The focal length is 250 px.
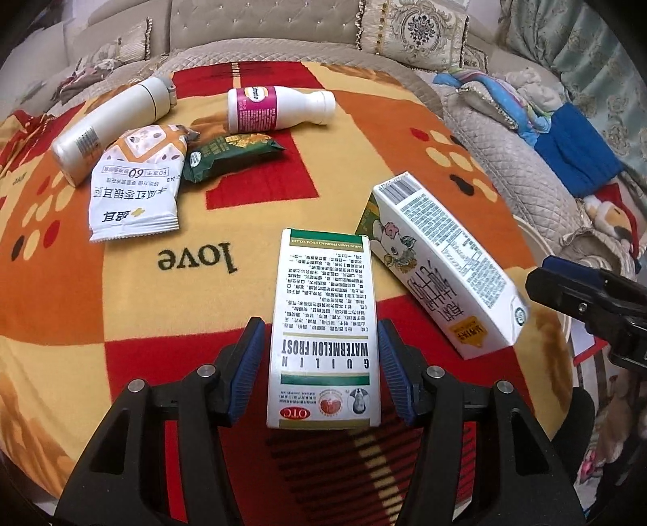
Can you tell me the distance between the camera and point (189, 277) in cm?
14.2

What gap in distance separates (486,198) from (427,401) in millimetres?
259

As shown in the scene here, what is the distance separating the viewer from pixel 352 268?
0.129m

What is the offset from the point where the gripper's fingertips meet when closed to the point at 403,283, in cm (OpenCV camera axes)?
(5.6, -2.2, 3.0)

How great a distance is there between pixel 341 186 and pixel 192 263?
0.131m

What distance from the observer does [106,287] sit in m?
0.126

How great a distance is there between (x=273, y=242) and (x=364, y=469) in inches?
5.96

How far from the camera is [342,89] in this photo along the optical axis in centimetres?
32.1

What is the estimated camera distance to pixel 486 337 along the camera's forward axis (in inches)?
4.37

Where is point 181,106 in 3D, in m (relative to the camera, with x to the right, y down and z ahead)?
(-0.187, -0.213, 0.249)

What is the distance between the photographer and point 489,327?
0.107 m

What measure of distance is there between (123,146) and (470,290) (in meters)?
0.267

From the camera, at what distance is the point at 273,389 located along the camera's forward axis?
0.095m

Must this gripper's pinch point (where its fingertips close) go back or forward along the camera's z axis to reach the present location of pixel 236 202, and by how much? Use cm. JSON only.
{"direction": "forward", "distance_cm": 4.5}

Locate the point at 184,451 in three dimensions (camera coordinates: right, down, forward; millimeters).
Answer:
(-34, 47, 42)

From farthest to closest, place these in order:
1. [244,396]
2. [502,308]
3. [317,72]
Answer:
[317,72] → [502,308] → [244,396]

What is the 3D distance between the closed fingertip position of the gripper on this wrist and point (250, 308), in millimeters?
42

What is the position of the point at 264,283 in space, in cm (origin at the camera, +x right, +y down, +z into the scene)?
(-3.4, 1.1, 14.8)

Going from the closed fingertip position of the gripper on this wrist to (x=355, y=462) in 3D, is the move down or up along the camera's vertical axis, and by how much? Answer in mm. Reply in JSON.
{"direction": "down", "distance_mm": 72}

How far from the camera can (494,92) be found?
0.668m

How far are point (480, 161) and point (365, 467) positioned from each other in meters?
1.059

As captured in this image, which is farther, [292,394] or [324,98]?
[324,98]

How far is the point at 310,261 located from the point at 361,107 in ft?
0.899

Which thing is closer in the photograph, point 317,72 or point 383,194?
point 383,194

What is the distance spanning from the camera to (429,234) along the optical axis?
12.0cm

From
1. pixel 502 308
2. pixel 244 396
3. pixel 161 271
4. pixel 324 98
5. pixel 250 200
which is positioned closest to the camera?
pixel 244 396

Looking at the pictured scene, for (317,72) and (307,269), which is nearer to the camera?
(307,269)
